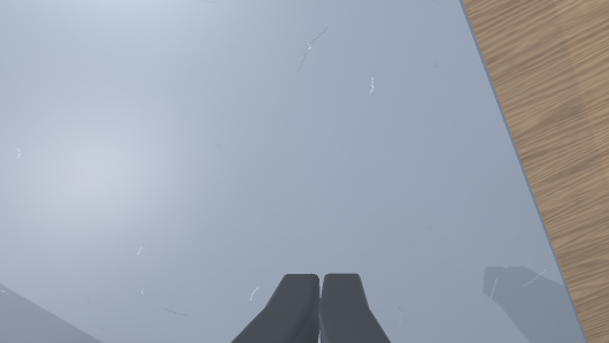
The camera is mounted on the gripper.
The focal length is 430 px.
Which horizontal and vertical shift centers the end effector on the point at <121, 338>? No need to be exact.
Left by 15 cm, down by 11 cm
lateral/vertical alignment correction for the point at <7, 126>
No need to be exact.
Left by 18 cm, up by 3 cm
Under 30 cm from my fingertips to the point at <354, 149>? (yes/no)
Yes
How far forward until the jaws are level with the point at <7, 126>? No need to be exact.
13 cm
